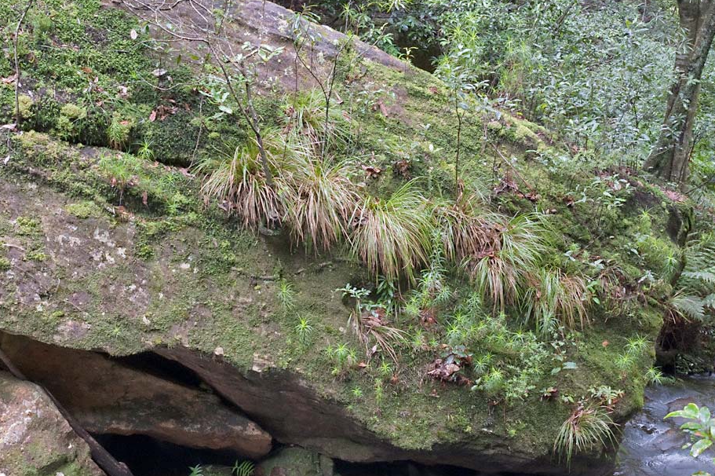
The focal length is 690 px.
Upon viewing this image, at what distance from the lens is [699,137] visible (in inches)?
430

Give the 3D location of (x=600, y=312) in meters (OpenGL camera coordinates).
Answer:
(2.13, -0.65, -5.92)

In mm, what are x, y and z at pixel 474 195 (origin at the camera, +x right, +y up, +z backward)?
(1032, 371, -6059)

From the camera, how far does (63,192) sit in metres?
5.17

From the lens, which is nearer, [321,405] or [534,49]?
[321,405]

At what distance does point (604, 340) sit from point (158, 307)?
3646 millimetres

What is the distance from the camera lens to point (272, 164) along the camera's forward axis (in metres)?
5.49

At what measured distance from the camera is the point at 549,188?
6526mm

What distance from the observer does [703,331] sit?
8053 millimetres

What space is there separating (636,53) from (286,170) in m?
5.60

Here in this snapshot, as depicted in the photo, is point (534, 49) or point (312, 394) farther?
point (534, 49)

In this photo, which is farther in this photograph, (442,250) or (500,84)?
(500,84)

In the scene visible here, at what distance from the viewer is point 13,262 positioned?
486cm

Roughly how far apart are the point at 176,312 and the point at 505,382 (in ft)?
8.22

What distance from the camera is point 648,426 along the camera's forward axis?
6773 mm

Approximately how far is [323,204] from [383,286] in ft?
2.60

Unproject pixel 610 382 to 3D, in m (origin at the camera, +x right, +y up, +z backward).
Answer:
(2.08, -1.19, -5.56)

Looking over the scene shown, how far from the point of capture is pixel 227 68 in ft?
18.5

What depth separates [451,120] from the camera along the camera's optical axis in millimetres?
6645

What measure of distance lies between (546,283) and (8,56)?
15.0 ft

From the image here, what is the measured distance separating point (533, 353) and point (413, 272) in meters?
1.14
